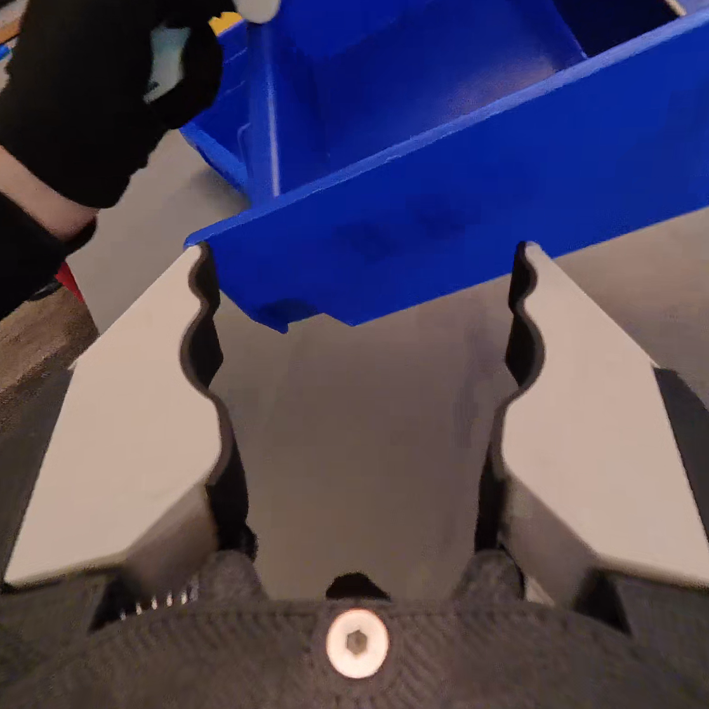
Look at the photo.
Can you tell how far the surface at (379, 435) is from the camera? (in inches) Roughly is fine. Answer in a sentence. In camera coordinates, the surface at (379, 435) has a depth of 12 in.
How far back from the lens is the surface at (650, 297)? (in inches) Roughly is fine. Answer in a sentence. The distance from the camera to the surface at (650, 297) is 12 in.
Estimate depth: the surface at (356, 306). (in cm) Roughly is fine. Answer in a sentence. The surface at (356, 306) lies at roughly 19 cm from the camera.
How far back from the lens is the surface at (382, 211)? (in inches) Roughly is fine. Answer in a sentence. The surface at (382, 211) has a depth from the camera of 5 in.
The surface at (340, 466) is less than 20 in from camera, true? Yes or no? yes
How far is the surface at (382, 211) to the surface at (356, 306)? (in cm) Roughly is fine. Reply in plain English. Straight-line distance, the surface at (382, 211) to the surface at (356, 306): 5 cm.
